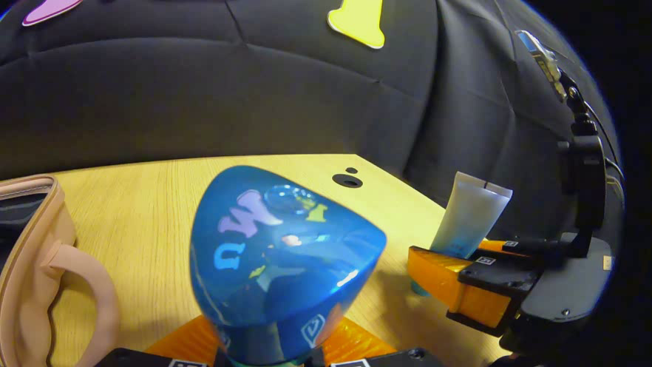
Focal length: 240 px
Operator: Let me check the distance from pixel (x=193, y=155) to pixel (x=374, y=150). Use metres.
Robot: 0.424 meters.
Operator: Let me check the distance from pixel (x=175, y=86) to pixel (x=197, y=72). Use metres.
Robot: 0.039 meters.
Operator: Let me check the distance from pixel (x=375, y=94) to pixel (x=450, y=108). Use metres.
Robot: 0.301 meters.
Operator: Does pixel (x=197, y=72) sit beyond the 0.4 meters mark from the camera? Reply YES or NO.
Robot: NO.
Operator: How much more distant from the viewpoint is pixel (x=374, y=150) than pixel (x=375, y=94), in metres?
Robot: 0.108 meters.
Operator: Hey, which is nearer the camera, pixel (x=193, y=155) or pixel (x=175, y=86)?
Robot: Pixel (x=175, y=86).
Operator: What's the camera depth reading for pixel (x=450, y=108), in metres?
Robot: 0.612 meters.
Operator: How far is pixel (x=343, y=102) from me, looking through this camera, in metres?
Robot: 0.454 meters.
